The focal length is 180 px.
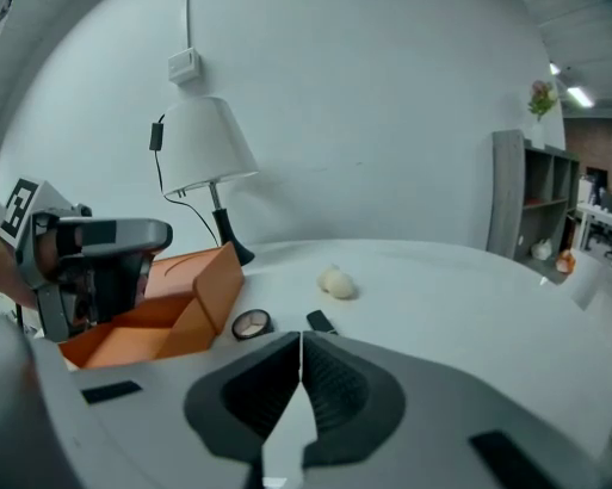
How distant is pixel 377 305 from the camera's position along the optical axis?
0.720 feet

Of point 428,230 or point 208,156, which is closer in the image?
point 208,156

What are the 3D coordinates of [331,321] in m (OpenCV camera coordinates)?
(0.030, 0.094, 0.209)

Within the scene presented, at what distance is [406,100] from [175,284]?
0.706m

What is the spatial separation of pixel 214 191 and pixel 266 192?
16.0cm

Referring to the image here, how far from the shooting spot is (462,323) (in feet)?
0.524

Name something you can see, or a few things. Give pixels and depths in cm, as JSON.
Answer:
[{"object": "open orange box", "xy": [147, 334], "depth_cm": 20.4}]

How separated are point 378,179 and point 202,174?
1.499 feet

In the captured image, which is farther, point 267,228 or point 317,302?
point 267,228

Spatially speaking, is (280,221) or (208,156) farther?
(280,221)

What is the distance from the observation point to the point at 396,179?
494mm

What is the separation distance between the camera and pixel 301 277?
0.316m

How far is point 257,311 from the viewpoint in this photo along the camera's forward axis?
0.721 feet

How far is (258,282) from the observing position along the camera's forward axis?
12.82 inches

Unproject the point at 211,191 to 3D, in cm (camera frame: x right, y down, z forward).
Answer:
(-21.1, -11.9, 36.8)

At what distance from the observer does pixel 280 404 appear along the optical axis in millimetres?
81

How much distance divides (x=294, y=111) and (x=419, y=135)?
380 mm

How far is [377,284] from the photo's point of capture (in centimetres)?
25.9
